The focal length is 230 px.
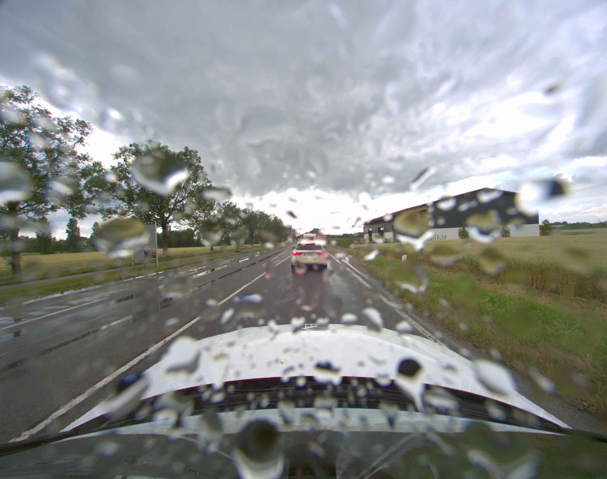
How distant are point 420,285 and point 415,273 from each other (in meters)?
3.41

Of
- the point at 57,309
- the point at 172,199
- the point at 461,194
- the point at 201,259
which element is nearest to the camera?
the point at 57,309

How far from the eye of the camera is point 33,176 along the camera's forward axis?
12073 mm

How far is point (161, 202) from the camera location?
79.0 ft

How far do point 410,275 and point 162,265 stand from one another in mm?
18820

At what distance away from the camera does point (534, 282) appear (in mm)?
7284

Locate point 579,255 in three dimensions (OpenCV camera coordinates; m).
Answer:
(9.63, 0.59, 8.04)

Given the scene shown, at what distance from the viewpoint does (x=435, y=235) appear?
1795 inches

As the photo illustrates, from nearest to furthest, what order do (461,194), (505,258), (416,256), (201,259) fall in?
1. (505,258)
2. (416,256)
3. (201,259)
4. (461,194)

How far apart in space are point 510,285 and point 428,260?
6202 millimetres

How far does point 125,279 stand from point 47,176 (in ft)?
29.9

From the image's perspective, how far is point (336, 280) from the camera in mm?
8387

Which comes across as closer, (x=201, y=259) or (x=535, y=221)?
(x=201, y=259)

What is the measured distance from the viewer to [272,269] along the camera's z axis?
11753mm

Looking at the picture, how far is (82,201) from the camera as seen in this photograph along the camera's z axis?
1479 cm

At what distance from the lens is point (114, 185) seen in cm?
2190

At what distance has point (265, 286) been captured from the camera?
7419 mm

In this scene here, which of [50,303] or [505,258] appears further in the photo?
[505,258]

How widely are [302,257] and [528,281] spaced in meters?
8.22

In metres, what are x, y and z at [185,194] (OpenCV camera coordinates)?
(-15.21, -5.41, 28.25)

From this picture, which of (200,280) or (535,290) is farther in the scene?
(200,280)

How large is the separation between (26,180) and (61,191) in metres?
1.86

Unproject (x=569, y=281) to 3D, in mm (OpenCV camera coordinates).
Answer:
(7190, 1172, 6229)
